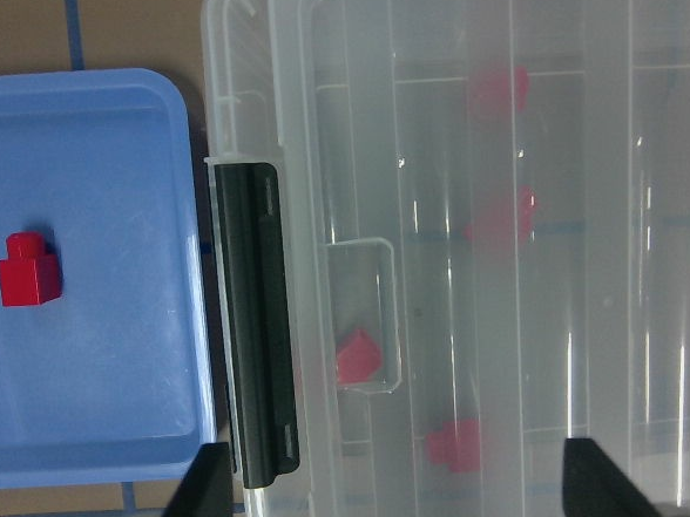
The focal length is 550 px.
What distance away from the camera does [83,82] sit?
0.386m

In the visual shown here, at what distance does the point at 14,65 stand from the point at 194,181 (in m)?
0.160

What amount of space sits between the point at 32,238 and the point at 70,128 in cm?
8.9

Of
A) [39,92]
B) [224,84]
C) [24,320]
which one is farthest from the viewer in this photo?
[24,320]

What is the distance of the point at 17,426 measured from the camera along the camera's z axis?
456 millimetres

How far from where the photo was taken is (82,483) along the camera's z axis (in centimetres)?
43.3

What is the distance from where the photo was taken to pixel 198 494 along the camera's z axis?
4.51 inches

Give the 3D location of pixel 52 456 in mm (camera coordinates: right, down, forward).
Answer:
(-234, 158, 444)

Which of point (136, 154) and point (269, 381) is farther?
point (136, 154)

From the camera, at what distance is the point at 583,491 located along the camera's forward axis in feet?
0.405

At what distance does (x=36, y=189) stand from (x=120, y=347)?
0.138 m

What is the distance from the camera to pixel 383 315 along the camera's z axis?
431mm

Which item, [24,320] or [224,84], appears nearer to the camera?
[224,84]

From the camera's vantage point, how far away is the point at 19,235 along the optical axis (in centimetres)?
41.8

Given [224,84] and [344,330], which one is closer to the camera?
[224,84]

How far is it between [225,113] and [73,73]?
20.4cm

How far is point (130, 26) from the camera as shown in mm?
404

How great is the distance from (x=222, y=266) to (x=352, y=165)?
186mm

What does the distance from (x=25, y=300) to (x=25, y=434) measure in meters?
0.123

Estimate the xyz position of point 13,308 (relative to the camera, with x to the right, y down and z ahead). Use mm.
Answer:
(-262, 40, 439)

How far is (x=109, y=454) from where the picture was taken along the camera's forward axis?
44.1cm

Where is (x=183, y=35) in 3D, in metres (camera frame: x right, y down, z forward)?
(-0.119, -0.164, 0.405)

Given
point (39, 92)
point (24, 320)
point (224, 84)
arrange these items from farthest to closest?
point (24, 320), point (39, 92), point (224, 84)
